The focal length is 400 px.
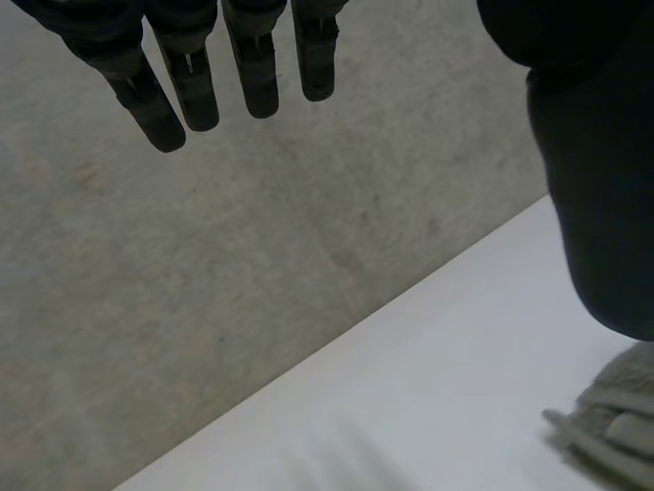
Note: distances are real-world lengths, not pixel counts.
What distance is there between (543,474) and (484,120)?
70.0cm

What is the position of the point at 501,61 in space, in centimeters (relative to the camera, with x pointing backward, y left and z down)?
(-80.6, -35.1, -37.9)

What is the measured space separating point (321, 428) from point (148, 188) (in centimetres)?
41.9

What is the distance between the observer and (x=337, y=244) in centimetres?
68.4

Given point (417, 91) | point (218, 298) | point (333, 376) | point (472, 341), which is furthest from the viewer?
point (417, 91)

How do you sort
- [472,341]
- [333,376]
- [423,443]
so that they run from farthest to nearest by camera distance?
[333,376], [472,341], [423,443]

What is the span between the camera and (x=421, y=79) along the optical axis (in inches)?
29.36

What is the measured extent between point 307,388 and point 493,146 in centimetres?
58.5

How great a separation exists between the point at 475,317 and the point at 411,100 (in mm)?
444

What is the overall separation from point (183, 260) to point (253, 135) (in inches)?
8.93

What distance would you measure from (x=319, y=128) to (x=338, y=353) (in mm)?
371

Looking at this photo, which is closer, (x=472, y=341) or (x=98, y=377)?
(x=472, y=341)

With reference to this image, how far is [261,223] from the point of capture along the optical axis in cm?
64.5

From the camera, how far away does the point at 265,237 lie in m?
0.646

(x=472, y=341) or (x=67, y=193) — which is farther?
(x=67, y=193)

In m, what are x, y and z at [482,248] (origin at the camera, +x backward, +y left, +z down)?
(-0.707, -0.273, -0.002)

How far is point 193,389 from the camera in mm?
604

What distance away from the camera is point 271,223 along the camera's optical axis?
0.650 metres

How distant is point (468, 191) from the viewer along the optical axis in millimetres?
769

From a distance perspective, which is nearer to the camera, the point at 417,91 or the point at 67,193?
the point at 67,193

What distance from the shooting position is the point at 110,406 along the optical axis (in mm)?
569

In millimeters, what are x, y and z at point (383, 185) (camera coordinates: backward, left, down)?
(-714, -99, -112)

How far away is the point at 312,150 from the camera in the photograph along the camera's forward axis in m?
0.675
